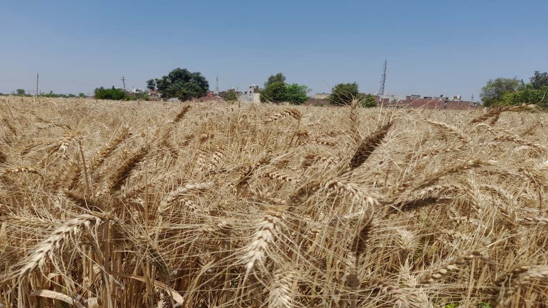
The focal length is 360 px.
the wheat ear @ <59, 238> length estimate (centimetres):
10
